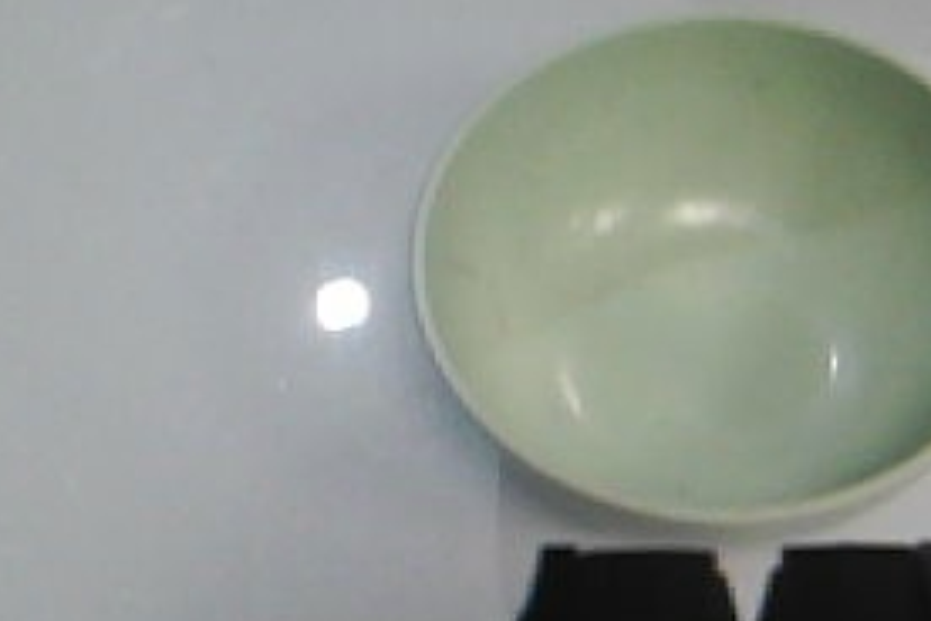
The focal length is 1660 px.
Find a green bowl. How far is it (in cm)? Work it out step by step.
Pixel: (723, 248)
Endpoints: (721, 21), (721, 521)
Apparent size = 521 - 21 = 500 px
Physical size ≈ 12.4 cm
Distance from the camera = focal length * physical size / apparent size = 1660 * 12.4 / 500 = 41.2 cm
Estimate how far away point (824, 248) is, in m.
0.42
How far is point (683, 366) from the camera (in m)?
0.41
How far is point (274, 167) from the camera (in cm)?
43.8
